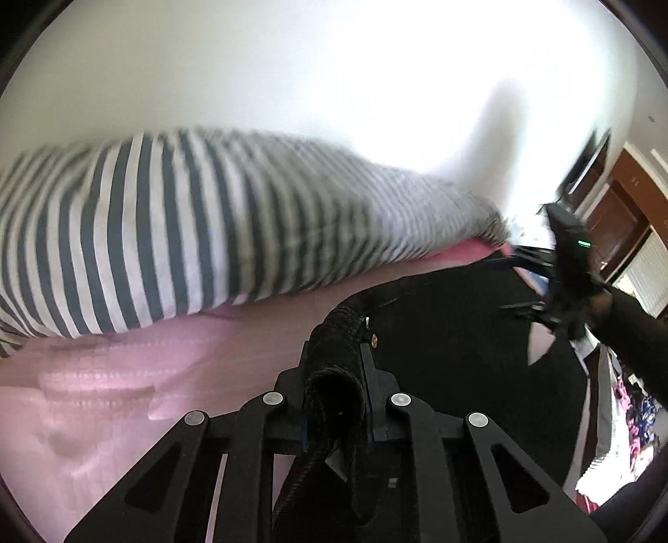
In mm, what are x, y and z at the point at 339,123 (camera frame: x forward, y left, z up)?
(310, -7, 221)

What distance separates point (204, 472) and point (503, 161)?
82.1 centimetres

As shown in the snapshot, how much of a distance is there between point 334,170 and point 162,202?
0.151 meters

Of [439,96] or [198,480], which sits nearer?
[198,480]

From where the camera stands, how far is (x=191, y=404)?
13.5 cm

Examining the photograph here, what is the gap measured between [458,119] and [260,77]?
1.232 ft

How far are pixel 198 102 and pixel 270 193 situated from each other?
0.595 ft

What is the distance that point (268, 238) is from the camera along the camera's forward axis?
15.5 centimetres

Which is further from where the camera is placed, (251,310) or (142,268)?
(251,310)

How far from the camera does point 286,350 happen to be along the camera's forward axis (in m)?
0.193

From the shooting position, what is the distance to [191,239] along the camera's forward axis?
0.401 ft

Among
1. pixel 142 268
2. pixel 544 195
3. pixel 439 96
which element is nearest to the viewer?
pixel 142 268

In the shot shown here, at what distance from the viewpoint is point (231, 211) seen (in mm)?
139

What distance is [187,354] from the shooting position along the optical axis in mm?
154

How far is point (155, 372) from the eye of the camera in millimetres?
134

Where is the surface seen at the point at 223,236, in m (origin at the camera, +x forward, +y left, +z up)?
(0.135, 0.063, 0.026)

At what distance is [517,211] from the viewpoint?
867 millimetres

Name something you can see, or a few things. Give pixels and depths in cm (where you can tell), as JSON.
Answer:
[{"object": "pink bedsheet", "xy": [105, 397]}, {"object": "black pants", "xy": [459, 334]}, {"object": "striped pillow", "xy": [167, 234], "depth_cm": 11.3}]
